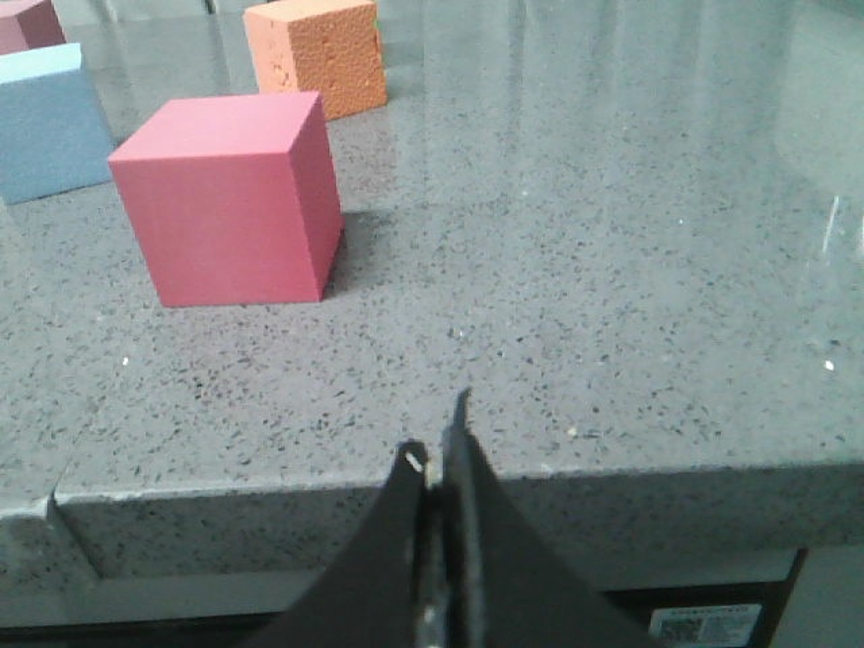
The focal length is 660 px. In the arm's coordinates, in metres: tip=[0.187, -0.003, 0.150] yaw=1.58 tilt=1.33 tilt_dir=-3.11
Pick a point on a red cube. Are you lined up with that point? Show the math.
Red cube: pixel (231, 199)
Where the gripper would land, going straight down: (469, 637)
Error right in the image: about -0.070 m
Error up in the image: about 0.131 m
Image right, in the arm's axes = (cos(yaw), sin(yaw)) = (cos(1.58), sin(1.58)) = (-0.009, 1.000)
Image up, in the arm's axes = (-sin(yaw), cos(yaw)) = (-1.000, -0.009)
Move = error right * image right + error up * image up = -0.070 * (-0.009, 1.000) + 0.131 * (-1.000, -0.009) = (-0.130, -0.071) m
Goal = tip + move = (0.187, -0.003) + (-0.130, -0.071) = (0.057, -0.074) m
Distance to move = sqrt((-0.130)^2 + (-0.071)^2) = 0.148 m
Lined up (within 0.02 m)? 0.148 >= 0.02, so no
